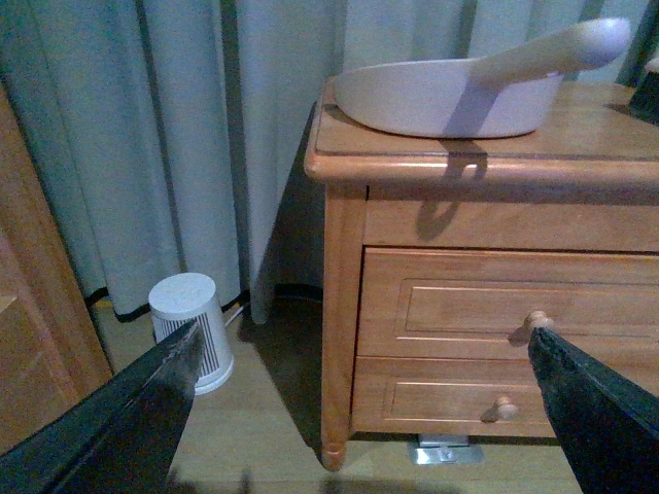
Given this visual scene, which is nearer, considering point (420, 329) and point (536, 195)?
point (536, 195)

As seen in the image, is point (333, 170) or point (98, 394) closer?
point (98, 394)

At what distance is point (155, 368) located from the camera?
0.267 ft

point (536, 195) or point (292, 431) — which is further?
point (292, 431)

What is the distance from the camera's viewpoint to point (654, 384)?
470 mm

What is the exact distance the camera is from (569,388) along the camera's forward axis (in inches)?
3.36

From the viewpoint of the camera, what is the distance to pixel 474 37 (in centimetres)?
60.7

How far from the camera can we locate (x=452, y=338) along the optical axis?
1.435 ft

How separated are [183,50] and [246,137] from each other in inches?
6.03

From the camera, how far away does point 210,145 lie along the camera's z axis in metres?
0.709

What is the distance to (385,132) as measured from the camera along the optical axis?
38.7cm

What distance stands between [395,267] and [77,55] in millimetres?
573

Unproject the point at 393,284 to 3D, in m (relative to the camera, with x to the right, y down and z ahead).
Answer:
(0.063, 0.031, 0.399)

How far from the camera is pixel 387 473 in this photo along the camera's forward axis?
61.8cm

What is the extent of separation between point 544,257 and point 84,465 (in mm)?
398

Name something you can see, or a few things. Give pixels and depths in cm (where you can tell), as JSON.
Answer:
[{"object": "small white cylindrical appliance", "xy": [214, 344]}, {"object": "pale dustpan", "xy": [452, 94], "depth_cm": 33.3}]

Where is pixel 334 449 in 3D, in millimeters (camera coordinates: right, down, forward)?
(7, 272, 567)

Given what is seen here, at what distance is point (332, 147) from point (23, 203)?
14.84 inches
